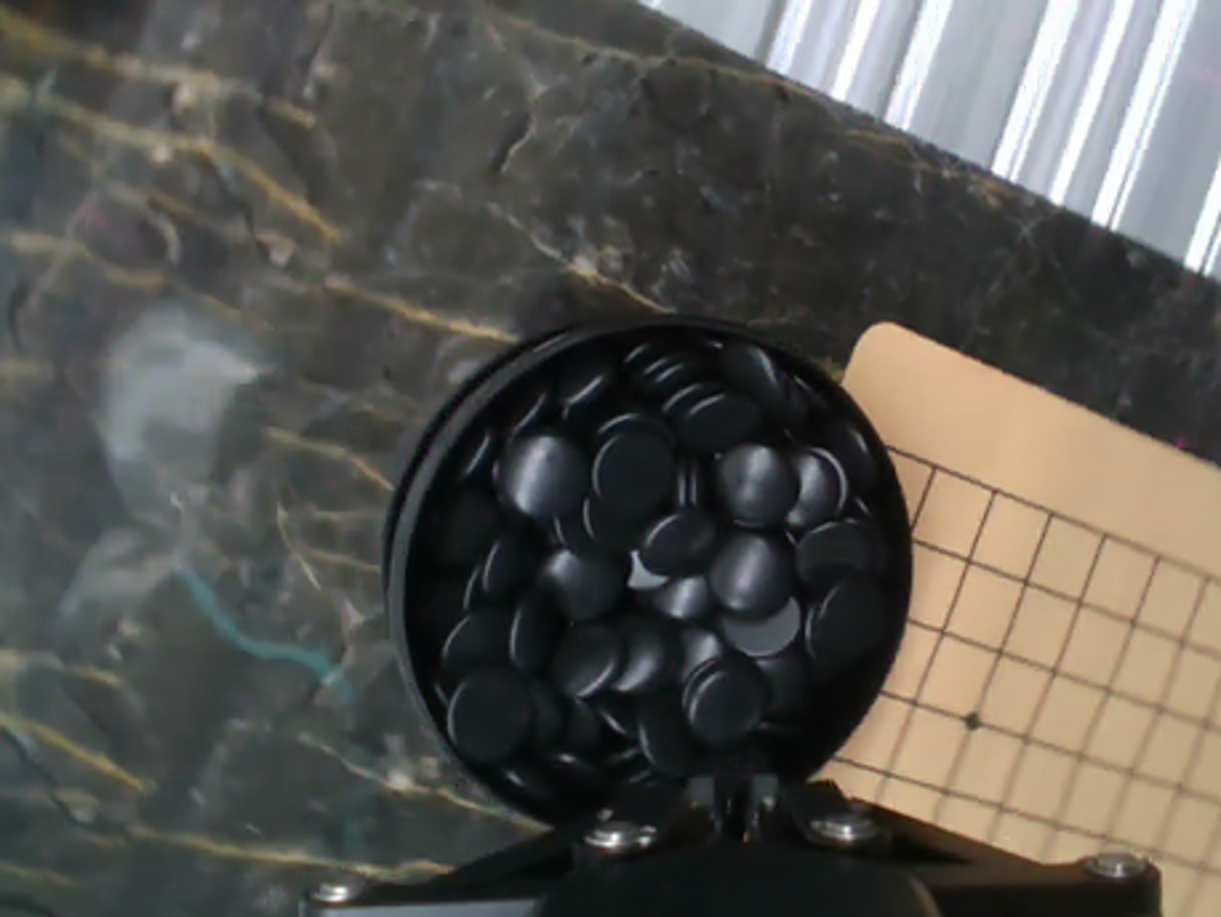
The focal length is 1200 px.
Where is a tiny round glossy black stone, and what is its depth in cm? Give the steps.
Location: (542, 467)
Opposite edges: (497, 475), (587, 475)
Apparent size = 587 − 497 = 90 px
True size ≈ 2.1 cm
Depth = focal length × true size / apparent size = 1200 × 2.1 / 90 = 28.0 cm
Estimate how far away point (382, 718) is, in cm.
32.0
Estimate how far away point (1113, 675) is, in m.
0.426
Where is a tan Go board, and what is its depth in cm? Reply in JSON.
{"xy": [1206, 689], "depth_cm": 44.7}
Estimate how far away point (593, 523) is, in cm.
29.0
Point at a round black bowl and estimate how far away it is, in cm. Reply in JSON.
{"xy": [422, 494], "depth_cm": 26.7}
